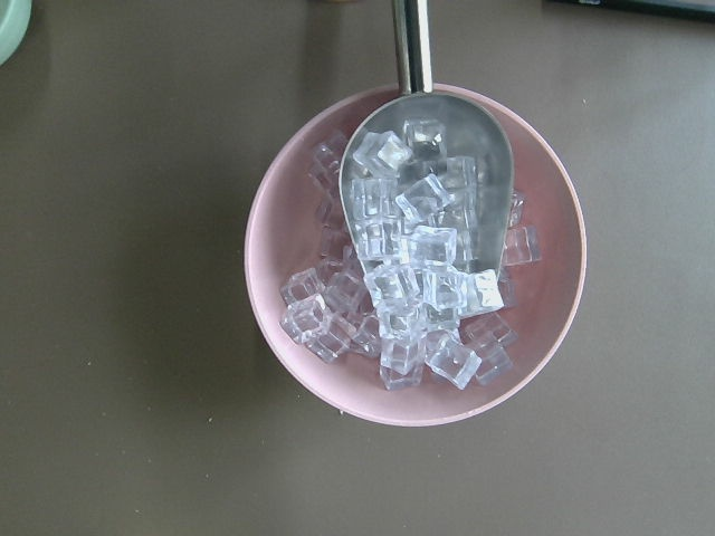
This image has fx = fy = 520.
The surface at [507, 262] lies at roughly 351 mm from the camera.
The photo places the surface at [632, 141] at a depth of 404 mm.
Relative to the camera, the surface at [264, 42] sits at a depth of 378 mm.
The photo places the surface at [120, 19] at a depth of 369 mm.
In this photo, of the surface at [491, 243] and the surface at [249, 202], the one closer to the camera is the surface at [491, 243].
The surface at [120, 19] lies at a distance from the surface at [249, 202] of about 159 mm.
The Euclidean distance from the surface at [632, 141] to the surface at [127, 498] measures 472 mm.
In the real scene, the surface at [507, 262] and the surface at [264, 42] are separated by 236 mm, point to point.
